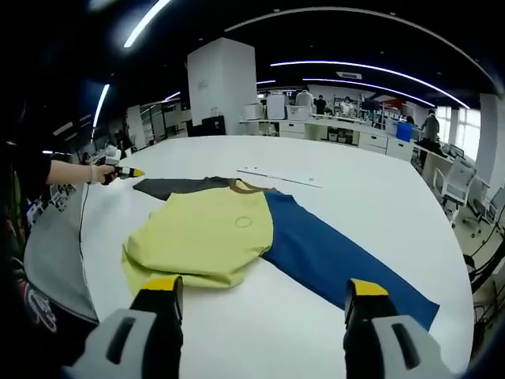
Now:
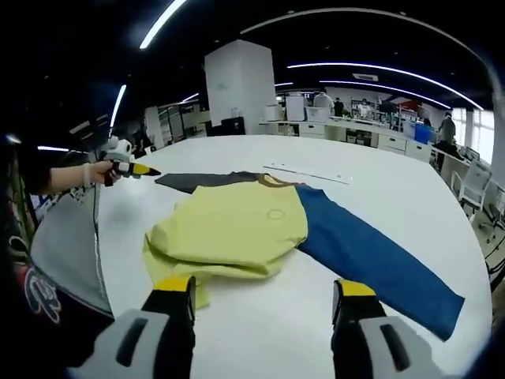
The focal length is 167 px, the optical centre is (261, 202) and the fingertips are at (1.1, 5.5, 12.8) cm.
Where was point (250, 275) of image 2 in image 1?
[215, 285]
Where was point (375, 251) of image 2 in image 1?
[342, 259]
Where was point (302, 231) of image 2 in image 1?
[267, 240]
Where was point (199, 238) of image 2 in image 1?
[170, 248]
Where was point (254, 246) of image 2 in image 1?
[219, 256]
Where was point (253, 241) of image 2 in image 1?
[219, 250]
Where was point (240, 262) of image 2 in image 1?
[206, 272]
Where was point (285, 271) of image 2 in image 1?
[248, 280]
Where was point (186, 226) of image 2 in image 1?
[158, 236]
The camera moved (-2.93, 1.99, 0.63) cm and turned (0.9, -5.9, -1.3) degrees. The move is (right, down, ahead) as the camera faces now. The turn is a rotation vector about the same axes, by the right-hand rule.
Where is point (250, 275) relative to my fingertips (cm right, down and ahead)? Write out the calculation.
Same point in image 1: (215, 285)
Lens distortion: too large to triangulate
Estimated depth ≈ 18.9 cm
Right of the camera ≈ -1.3 cm
Down from the camera ≈ 8.9 cm
From the fingertips = (right, down, depth) - fingertips = (-1.3, 8.9, 18.9) - (1.1, 5.5, 12.8) = (-2.4, 3.4, 6.1) cm
Between the fingers? no
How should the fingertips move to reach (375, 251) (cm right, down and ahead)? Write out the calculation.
Same point in image 1: (342, 259)
Lens distortion: too large to triangulate
Estimated depth ≈ 20.2 cm
Right of the camera ≈ 17.3 cm
Down from the camera ≈ 7.4 cm
From the fingertips = (right, down, depth) - fingertips = (17.3, 7.4, 20.2) - (1.1, 5.5, 12.8) = (16.2, 1.9, 7.4) cm
Between the fingers? no
